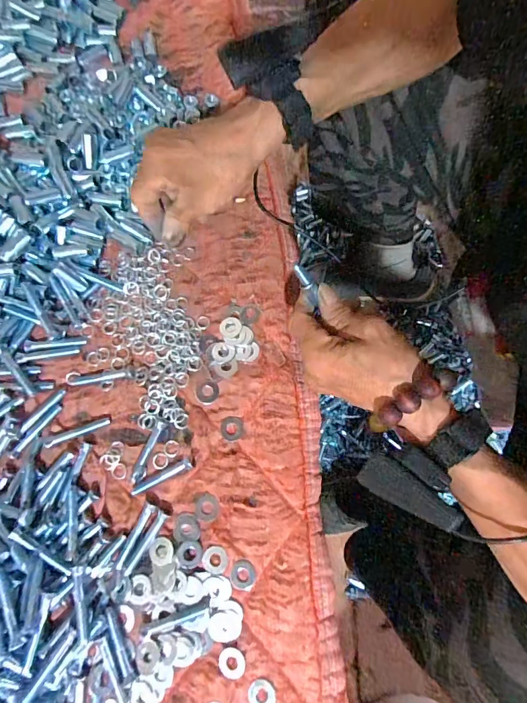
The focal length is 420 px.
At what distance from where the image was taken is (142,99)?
1.467 ft

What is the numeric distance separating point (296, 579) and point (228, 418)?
14.4 centimetres

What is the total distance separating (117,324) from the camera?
0.402 meters

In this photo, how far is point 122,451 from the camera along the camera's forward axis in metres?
0.371

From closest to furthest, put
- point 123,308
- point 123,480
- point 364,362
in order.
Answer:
1. point 364,362
2. point 123,480
3. point 123,308

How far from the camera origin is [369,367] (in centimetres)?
31.4

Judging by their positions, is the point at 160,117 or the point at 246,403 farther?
the point at 160,117

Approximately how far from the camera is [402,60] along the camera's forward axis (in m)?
0.344

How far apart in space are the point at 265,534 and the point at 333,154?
454 millimetres

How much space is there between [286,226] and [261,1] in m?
0.876

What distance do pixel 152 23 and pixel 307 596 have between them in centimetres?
63.1

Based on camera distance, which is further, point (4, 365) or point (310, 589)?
point (4, 365)

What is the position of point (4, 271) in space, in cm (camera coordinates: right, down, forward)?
(-23.9, -7.4, 38.4)

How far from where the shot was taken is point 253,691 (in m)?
0.327

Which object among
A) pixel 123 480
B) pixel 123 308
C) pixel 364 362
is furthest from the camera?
pixel 123 308

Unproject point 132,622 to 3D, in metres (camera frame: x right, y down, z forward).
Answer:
(-0.106, 0.220, 0.339)

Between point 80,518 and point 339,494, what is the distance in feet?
1.695

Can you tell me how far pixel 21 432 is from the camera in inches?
14.57

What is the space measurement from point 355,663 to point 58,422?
0.700 m

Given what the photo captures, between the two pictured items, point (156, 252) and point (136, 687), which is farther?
point (156, 252)

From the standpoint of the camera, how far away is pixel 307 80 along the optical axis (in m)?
0.327

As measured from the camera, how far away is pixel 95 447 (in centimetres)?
37.3

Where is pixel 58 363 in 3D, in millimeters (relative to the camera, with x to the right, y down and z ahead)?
(-194, 11, 393)
